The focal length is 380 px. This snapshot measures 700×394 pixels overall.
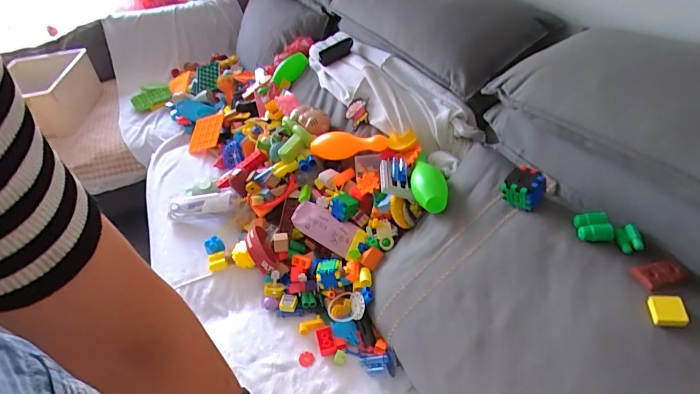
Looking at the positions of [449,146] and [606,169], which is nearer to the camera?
[606,169]

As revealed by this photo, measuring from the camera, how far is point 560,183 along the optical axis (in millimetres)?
655

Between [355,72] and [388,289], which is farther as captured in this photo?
[355,72]

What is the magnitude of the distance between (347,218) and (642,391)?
1.839 ft

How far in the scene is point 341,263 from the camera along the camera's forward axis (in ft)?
2.646

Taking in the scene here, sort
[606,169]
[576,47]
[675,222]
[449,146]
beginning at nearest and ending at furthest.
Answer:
[675,222] → [606,169] → [576,47] → [449,146]

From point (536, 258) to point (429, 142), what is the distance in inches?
21.75

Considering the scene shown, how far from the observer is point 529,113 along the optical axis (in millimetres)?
675

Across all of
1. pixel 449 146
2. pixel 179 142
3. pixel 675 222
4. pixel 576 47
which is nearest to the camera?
pixel 675 222

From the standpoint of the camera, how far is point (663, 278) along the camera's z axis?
0.494m

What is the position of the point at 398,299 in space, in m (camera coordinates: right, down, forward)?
(0.087, 0.184, 0.691)

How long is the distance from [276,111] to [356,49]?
0.956ft

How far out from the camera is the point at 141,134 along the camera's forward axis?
1.371 m

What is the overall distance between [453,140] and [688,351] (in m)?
0.513

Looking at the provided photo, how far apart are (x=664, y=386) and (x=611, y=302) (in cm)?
10.1

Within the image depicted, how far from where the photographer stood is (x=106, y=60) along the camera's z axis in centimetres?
164.2

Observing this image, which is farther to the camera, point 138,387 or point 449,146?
point 449,146

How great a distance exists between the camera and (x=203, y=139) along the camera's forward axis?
1.281 m

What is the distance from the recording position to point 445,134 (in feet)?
2.745

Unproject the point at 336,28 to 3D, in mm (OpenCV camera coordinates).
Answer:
(-49, -583, 1331)

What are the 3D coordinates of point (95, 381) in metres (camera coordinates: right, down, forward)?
(-0.177, 0.128, 0.266)

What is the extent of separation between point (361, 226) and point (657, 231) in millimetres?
519

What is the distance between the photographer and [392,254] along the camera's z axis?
2.488ft
